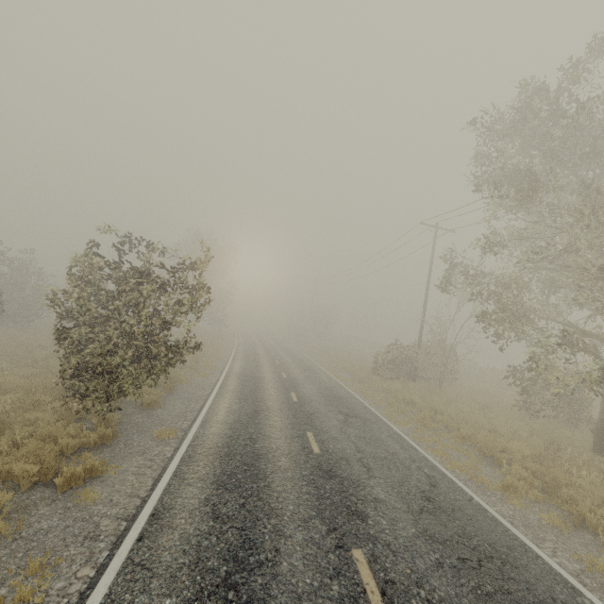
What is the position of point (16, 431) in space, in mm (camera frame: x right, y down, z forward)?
(-7308, 3322, 7730)

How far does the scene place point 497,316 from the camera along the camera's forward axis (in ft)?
41.2

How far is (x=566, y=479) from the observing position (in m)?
8.74

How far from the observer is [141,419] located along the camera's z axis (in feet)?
33.1

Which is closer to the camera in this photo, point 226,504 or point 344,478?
point 226,504

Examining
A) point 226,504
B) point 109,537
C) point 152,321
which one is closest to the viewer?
point 109,537

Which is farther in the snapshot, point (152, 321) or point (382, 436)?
point (382, 436)

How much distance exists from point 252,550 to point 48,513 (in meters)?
3.79

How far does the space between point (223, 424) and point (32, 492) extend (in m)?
4.85

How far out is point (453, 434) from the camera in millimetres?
11969

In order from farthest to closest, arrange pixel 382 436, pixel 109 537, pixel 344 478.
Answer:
pixel 382 436 → pixel 344 478 → pixel 109 537

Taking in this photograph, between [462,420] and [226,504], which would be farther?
[462,420]

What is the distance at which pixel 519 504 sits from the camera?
24.4 feet

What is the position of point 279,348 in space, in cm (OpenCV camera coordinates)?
(-249, 524, 3391)

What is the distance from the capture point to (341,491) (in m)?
6.65

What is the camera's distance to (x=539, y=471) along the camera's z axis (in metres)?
9.23

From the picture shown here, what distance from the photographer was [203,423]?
32.6 feet

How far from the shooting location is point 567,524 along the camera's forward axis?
668 cm

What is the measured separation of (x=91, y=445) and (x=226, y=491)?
4187 millimetres

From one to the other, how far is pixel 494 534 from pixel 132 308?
34.9ft

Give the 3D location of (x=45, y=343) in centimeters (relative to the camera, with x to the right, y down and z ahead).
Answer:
(-1702, 273, 2006)
